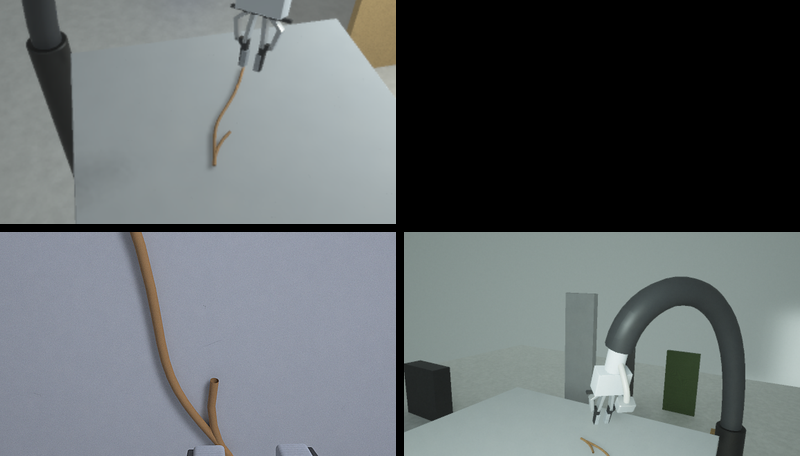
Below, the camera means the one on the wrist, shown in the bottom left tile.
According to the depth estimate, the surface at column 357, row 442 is 28.0 cm from the camera.
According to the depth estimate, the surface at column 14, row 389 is 23.7 cm from the camera.
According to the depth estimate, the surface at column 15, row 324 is 21.1 cm from the camera.
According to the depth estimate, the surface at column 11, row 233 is 18.3 cm from the camera.
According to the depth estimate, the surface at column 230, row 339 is 22.3 cm from the camera.
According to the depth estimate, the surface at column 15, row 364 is 22.6 cm from the camera.
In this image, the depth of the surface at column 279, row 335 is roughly 22.3 cm.
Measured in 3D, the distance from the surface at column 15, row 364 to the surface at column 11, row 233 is 8.8 cm.
